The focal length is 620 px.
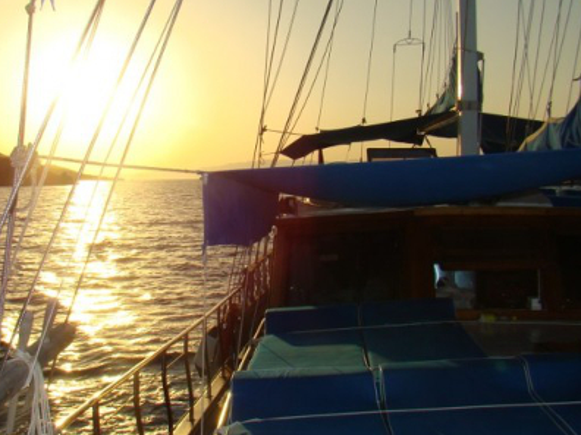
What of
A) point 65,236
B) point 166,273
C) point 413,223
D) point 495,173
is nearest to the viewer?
point 495,173

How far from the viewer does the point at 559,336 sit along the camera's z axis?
6.30m

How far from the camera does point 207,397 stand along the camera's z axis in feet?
23.6

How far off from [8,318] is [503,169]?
19494 millimetres

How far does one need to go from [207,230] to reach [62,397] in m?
9.95

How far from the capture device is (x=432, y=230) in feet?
23.5

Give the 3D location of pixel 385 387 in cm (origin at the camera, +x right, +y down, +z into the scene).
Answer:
(59, 107, 398)

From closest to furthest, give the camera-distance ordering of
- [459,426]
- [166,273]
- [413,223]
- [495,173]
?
[459,426], [495,173], [413,223], [166,273]

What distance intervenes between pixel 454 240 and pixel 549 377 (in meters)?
3.23

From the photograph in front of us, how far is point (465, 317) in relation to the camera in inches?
276

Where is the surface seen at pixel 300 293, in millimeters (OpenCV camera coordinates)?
(110, 918, 7538)

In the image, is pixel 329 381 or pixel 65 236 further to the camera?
pixel 65 236

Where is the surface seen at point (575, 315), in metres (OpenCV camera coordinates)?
(3.05, 1.06, 6.94)

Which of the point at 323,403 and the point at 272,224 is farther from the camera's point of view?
the point at 272,224

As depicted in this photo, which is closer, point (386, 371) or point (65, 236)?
point (386, 371)

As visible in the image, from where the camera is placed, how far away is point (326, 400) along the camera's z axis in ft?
12.8

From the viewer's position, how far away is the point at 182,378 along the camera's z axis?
580 inches

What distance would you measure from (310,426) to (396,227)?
4017 mm

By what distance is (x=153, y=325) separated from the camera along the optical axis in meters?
20.0

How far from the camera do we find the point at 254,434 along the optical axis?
3.55 metres

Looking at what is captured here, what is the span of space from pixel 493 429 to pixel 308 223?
13.7 ft

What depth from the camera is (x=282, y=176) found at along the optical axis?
209 inches

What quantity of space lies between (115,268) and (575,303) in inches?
1190
